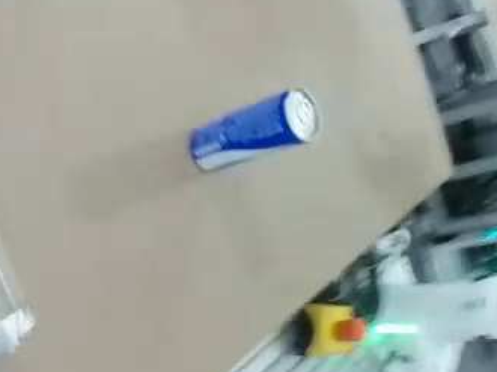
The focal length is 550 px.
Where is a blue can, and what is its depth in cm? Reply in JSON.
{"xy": [279, 121], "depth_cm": 47.3}
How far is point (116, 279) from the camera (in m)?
0.46
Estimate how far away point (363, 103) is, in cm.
82.8
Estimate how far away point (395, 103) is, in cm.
91.5
